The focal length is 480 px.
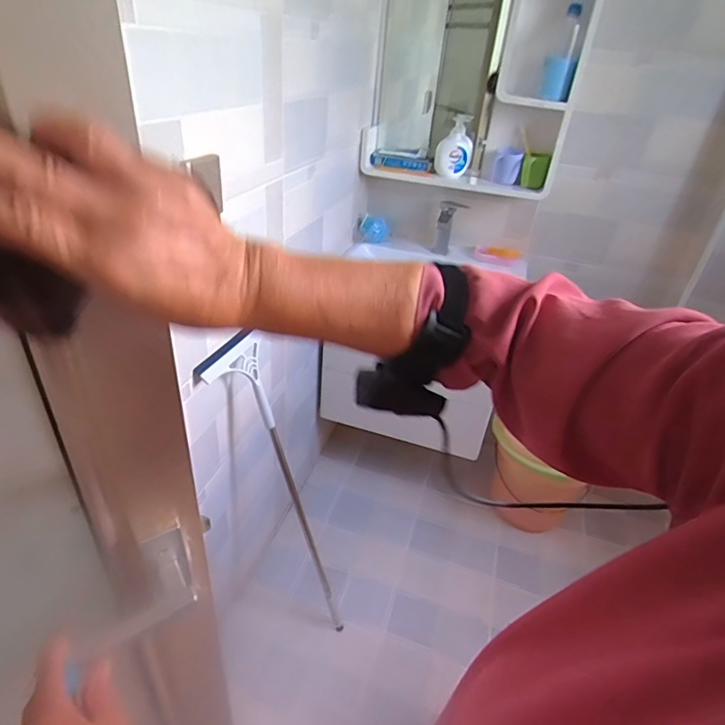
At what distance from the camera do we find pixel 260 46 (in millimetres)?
919

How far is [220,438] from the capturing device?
112.7 cm

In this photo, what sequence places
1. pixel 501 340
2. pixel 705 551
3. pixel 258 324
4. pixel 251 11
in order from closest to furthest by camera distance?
pixel 705 551, pixel 258 324, pixel 501 340, pixel 251 11

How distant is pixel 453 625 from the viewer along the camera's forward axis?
1.611 metres

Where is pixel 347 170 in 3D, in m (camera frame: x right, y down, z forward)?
(-0.050, -0.627, 1.559)

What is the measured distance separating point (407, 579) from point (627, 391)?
1645 mm

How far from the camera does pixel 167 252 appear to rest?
249 millimetres

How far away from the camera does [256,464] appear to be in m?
1.391

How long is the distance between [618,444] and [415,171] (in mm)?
1560

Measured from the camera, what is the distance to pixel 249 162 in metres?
1.023

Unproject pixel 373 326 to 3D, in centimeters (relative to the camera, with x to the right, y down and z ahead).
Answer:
(0.7, -2.4, 31.3)

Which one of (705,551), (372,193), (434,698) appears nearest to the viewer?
(705,551)

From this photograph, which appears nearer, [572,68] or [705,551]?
[705,551]

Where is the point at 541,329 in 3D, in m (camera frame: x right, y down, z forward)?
(0.119, -0.022, 0.320)

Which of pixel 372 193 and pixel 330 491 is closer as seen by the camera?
pixel 372 193

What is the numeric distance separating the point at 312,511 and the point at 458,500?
0.667 metres

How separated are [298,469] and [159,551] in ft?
5.432

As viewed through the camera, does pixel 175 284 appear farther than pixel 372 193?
No

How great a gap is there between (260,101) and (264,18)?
0.141 metres

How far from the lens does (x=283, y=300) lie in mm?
289

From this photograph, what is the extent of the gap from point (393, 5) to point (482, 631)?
213.1cm

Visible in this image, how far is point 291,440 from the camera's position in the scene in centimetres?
202.4

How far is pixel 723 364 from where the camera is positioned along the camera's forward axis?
23.3 centimetres
